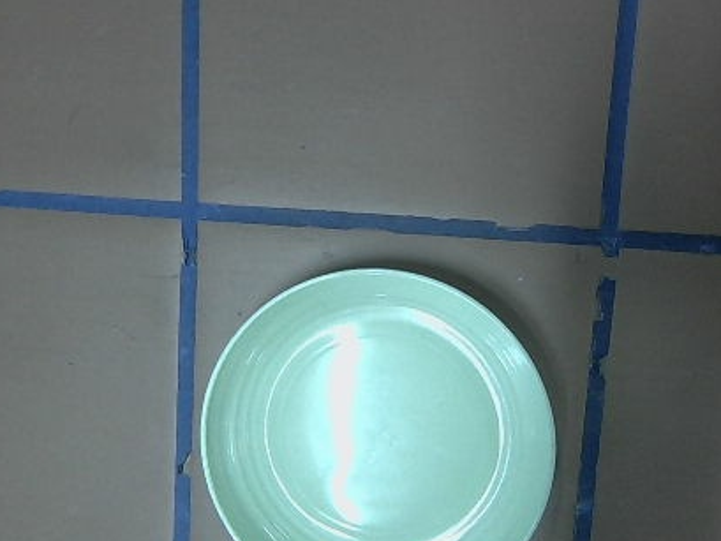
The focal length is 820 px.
Prompt: Length of the straight line joining the spot at pixel (159, 60) and the spot at pixel (658, 423)?
(1) 67.0 cm
(2) 35.6 cm
Response: 2

Prompt: Work out how far the spot at pixel (207, 379) is from the spot at pixel (529, 71).
(1) 12.2 cm
(2) 26.1 cm
Response: 2

Prompt: I need to know: is the spot at pixel (529, 71) over 70 cm from the camera?
(1) No
(2) Yes
Response: 1

